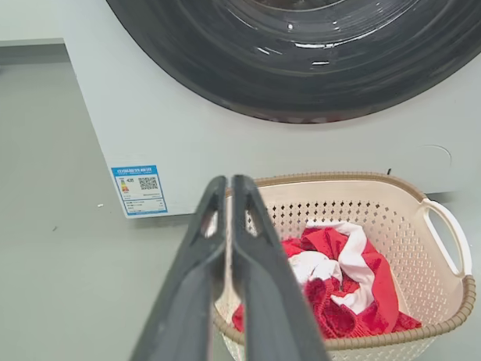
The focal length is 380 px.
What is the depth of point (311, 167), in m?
0.605
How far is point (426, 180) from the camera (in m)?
0.643
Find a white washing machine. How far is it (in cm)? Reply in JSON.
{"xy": [307, 12], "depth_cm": 46.4}
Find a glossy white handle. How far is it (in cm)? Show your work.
Position in the image: (432, 206)
Endpoints: (430, 200), (469, 274)
Size in the image = sqrt((469 - 430)^2 + (274 - 200)^2) = 84 px
Real size: about 10.4 cm
Depth = focal length * real size / size in the image = 380 * 10.4 / 84 = 47.0 cm
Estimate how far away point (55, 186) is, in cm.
79.8
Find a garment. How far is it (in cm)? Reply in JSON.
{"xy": [341, 309], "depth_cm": 47.2}
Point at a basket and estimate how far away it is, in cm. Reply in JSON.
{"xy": [372, 200], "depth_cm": 55.2}
